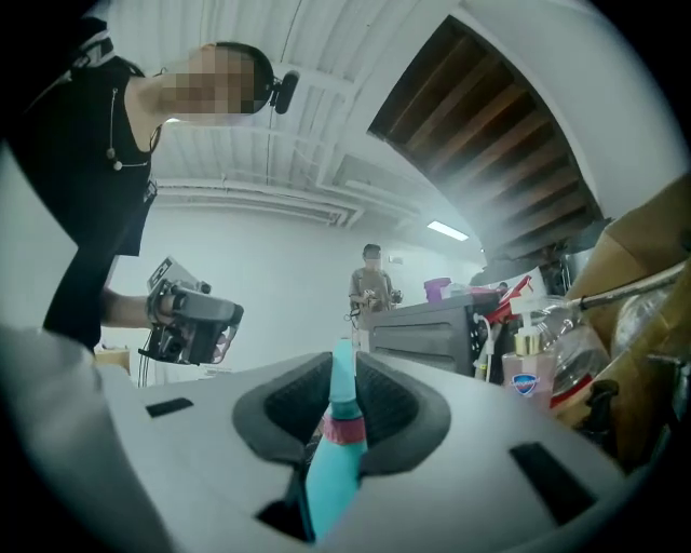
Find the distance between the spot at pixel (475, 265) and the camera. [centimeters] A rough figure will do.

roughly 338 centimeters

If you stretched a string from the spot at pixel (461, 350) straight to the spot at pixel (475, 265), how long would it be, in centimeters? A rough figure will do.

roughly 423 centimeters

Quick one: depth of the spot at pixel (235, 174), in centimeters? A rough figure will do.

roughly 163 centimeters

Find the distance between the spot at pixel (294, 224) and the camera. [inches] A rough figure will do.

roughly 84 inches

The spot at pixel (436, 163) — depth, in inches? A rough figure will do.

roughly 48 inches

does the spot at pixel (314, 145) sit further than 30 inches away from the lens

yep

